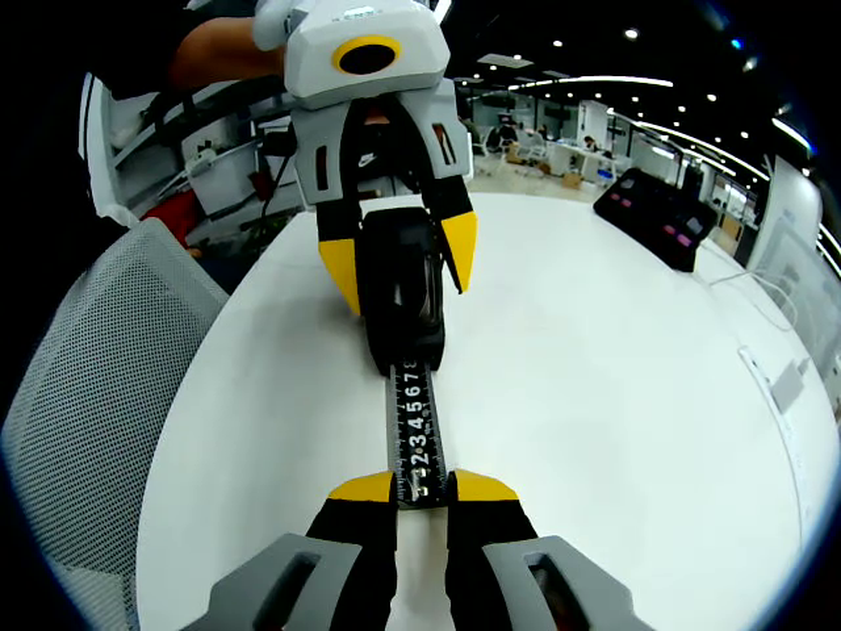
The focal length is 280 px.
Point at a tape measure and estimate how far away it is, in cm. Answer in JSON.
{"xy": [418, 467], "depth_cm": 11.8}
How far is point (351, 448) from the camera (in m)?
0.137
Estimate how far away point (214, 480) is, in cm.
11.5
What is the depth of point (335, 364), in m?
0.180
